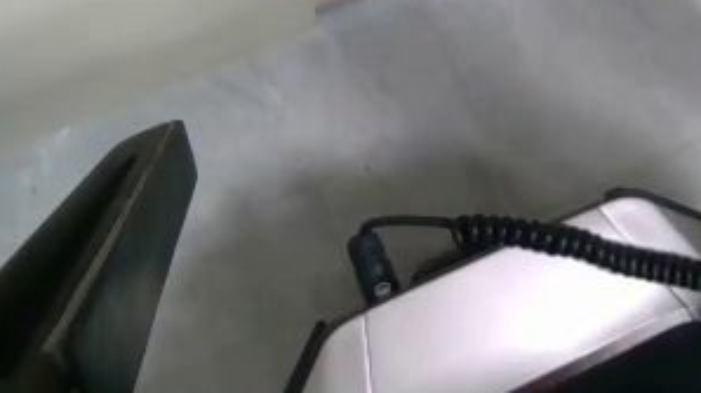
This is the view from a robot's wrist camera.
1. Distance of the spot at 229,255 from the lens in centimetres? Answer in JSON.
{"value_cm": 72.7}
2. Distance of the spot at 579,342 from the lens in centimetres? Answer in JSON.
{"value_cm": 49.6}
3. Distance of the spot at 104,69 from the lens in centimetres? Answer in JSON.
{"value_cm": 56.5}
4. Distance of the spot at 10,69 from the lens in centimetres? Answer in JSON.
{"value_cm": 49.7}
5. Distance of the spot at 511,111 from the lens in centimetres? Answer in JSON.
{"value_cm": 75.8}
